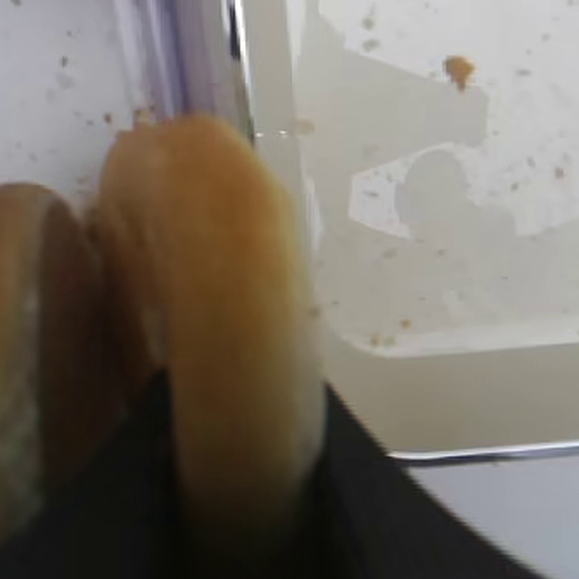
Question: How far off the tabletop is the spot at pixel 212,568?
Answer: 3.7 in

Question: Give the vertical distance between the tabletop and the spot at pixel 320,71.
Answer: 0.0 in

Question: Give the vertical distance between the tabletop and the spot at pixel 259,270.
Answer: 3.2 in

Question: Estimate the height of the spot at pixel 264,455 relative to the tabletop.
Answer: 3.6 in

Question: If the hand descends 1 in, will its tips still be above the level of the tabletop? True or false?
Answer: true

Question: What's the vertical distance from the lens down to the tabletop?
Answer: 6.5 in

